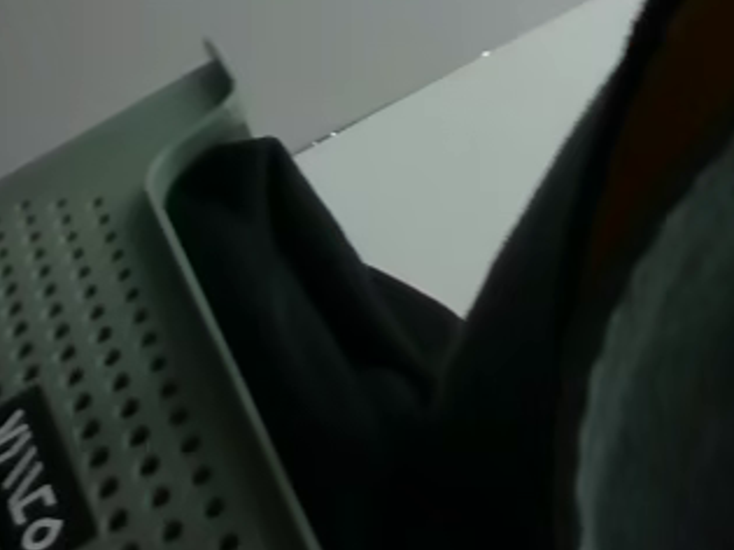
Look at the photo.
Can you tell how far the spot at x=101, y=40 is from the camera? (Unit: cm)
64.0 cm
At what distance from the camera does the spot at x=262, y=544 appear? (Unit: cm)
29.7 cm
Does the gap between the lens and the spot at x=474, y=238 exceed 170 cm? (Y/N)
N
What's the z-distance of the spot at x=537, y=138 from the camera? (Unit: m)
0.701 m
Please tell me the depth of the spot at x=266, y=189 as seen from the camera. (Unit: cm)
39.9 cm
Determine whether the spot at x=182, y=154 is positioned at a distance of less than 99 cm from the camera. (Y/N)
Y
